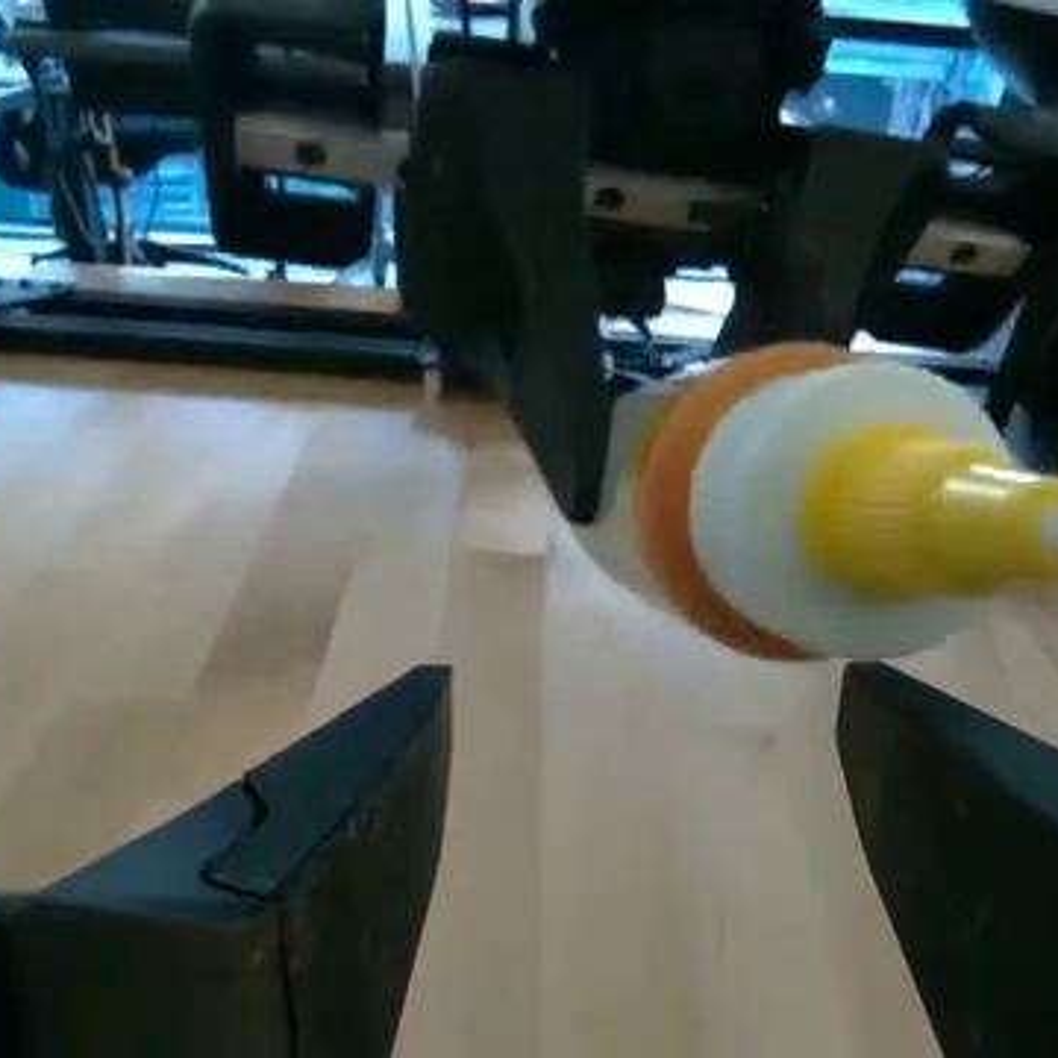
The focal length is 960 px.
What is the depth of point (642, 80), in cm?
18.9
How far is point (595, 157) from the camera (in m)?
0.194
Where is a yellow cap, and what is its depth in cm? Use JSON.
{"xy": [938, 518], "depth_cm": 6.9}
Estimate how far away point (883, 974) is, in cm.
30.3
